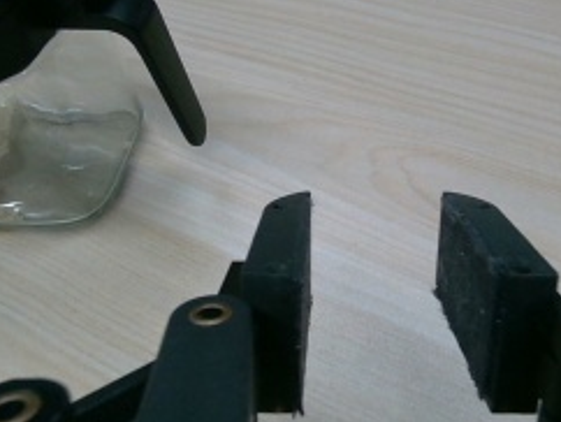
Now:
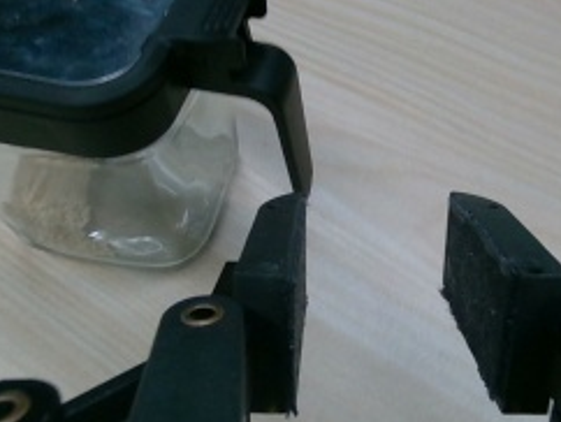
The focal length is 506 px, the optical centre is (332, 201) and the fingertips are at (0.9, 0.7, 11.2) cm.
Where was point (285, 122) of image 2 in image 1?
[149, 51]
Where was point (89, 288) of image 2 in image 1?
out of view
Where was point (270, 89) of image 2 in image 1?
[128, 21]
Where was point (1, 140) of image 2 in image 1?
out of view
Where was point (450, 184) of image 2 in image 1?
[352, 126]
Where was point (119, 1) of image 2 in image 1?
out of view
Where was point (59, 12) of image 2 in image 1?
out of view
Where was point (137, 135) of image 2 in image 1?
out of view
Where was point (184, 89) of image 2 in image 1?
[46, 30]
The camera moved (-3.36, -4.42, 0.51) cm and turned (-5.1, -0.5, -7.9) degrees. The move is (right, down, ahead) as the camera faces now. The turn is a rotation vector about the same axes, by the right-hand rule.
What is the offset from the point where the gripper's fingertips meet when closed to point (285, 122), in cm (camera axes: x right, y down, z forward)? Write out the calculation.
Match in image 1: (149, 51)
Lens distortion: small
With the camera's turn undone = (149, 51) rotated by (5.1, 0.5, 7.9) degrees = (174, -23)
Disparity in y = -23 − 122 = -145 px
Pixels from centre = -23 − 201 = -224 px
Depth = (focal length × move down − pixels from centre × move ahead) / disparity = (506 × (-4.42) − (-224) × 0.51) / (-145) = (-2236.52 − (-114.24)) / (-145) = -2122.28 / (-145) = 14.6 cm
Right of the camera = (x − centre x) × depth / focal length = (285 − 332) × 14.6 / 506 = -1.4 cm
Down from the camera = (y − centre y) × depth / focal length = (122 − 201) × 14.6 / 506 = -2.3 cm
Offset = (right, down, depth) − fingertips = (-1.4, -2.3, 14.6) − (0.9, 0.7, 11.2) = (-2.3, -3.0, 3.4) cm
Would closing now pinch that exact spot? no
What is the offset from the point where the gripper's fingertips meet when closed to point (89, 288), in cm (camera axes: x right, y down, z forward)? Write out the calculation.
Match in image 1: out of view, so can't triangulate
Estimated depth ≈ 17.5 cm
Right of the camera = (x − centre x) × depth / focal length = (89 − 332) × 17.5 / 506 = -8.4 cm
Down from the camera = (y − centre y) × depth / focal length = (288 − 201) × 17.5 / 506 = 3.0 cm
Offset = (right, down, depth) − fingertips = (-8.4, 3.0, 17.5) − (0.9, 0.7, 11.2) = (-9.3, 2.3, 6.3) cm
Would closing now pinch that exact spot? no
